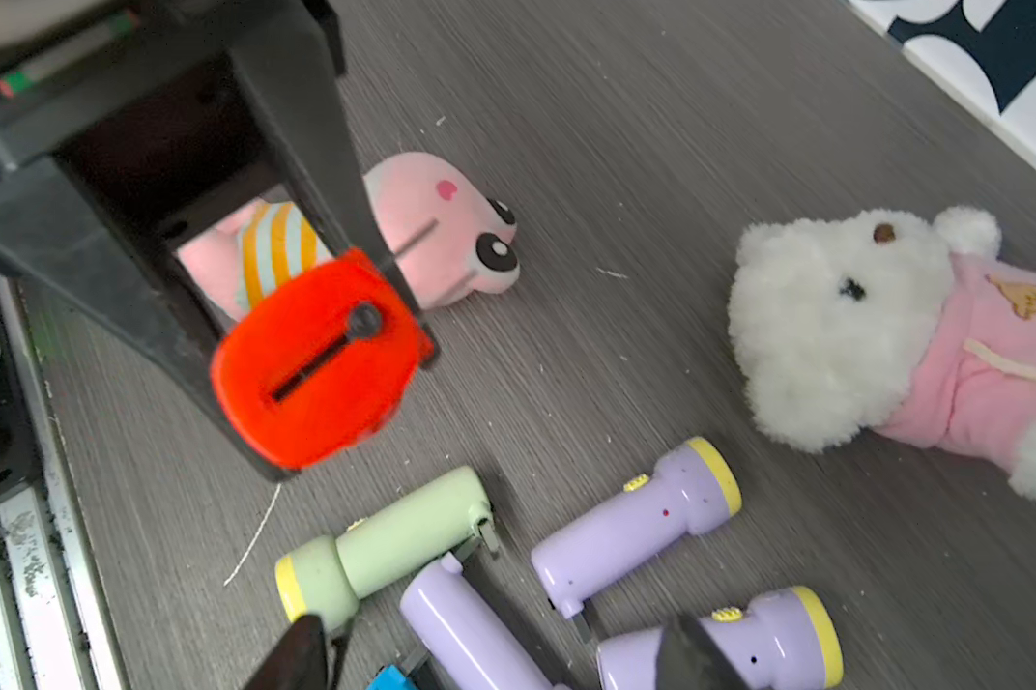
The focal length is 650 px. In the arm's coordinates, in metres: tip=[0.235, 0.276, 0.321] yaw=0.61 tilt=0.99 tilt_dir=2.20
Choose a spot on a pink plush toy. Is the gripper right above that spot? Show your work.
Pink plush toy: pixel (448, 233)
Where the gripper would land: (523, 671)
Offset right in the image ≈ -0.044 m
Offset up in the image ≈ 0.215 m
Image right, in the arm's axes = (cos(yaw), sin(yaw)) = (cos(0.61), sin(0.61)) = (0.820, 0.573)
Image up, in the arm's axes = (-sin(yaw), cos(yaw)) = (-0.573, 0.820)
Move = offset right × image right + offset up × image up = -0.044 × (0.820, 0.573) + 0.215 × (-0.573, 0.820) = (-0.159, 0.151) m
New position = tip + move = (0.235, 0.276) + (-0.159, 0.151) = (0.076, 0.427) m
Length of the move = √((-0.159)² + 0.151²) = 0.219 m
Lined up (within 0.02 m)? 0.219 ≥ 0.02, so no
